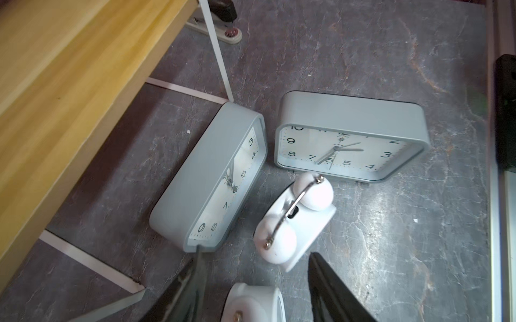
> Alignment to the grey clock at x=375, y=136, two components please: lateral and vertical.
right 11.1 centimeters, then up 3.0 centimeters
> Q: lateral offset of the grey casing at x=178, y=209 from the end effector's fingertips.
left 6.8 centimeters
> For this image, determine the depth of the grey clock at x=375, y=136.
16.8 centimeters
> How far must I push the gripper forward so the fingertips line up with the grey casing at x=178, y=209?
6.0 centimeters
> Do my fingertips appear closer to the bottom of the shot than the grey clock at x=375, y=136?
yes
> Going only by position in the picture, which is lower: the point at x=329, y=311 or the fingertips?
the point at x=329, y=311
